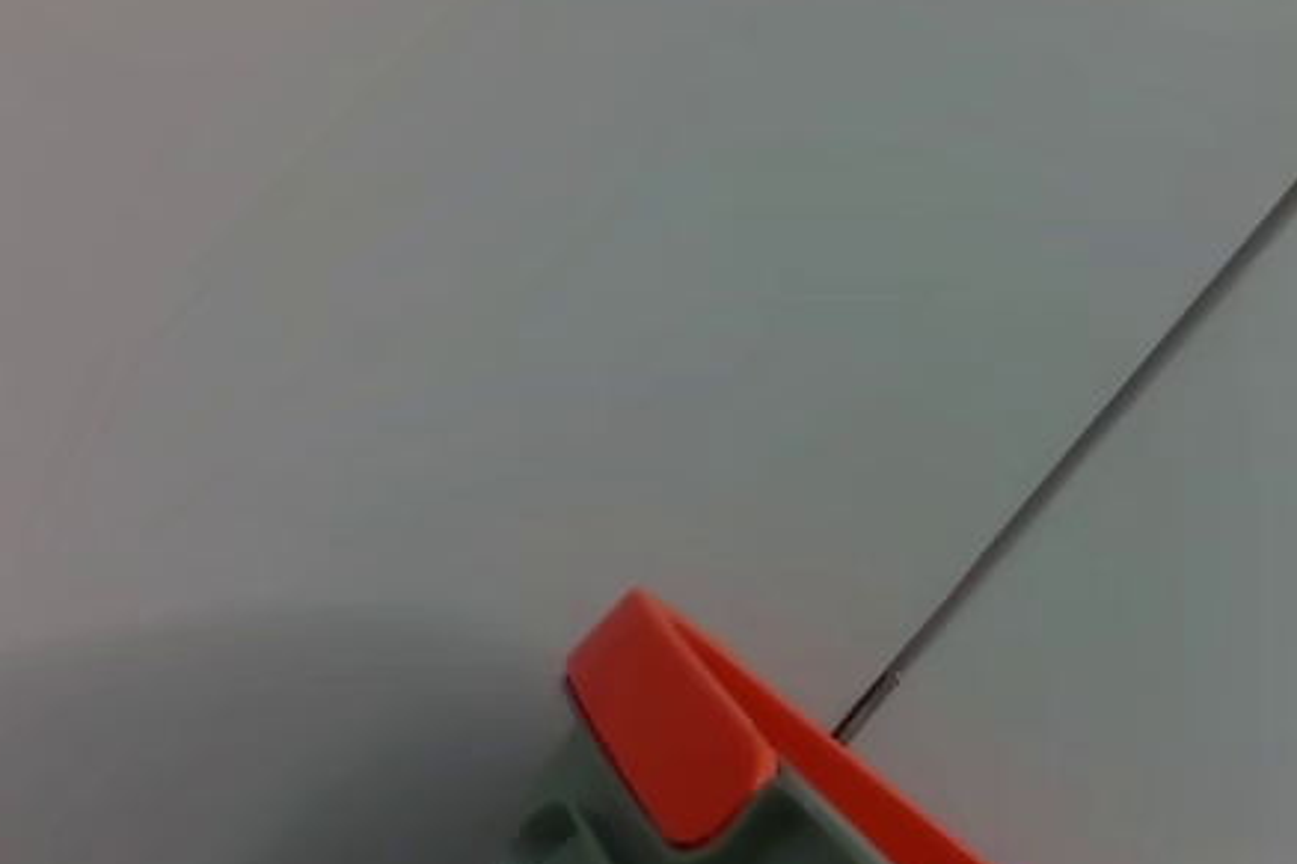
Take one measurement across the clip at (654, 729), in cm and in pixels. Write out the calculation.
Real span ≈ 2.6 cm
Edge pixels: (610, 761), (721, 681)
Span in pixels = √((721 - 610)² + (761 - 681)²) = 137 px
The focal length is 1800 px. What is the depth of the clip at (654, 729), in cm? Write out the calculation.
Depth = focal length · real span / span in pixels = 1800 · 2.6 / 137 = 34.2 cm
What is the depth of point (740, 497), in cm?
46.0
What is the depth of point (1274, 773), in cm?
54.0
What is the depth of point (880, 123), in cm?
44.8
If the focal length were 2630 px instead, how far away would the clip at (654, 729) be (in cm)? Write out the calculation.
Depth = focal length · real span / span in pixels = 2630 · 2.6 / 137 = 49.9 cm
